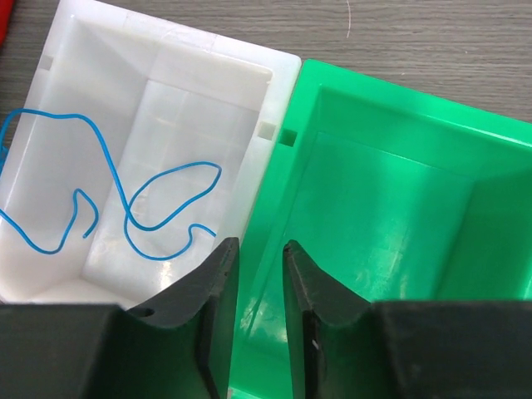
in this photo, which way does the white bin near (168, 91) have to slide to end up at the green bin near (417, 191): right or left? right
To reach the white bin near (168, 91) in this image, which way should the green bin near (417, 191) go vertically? up
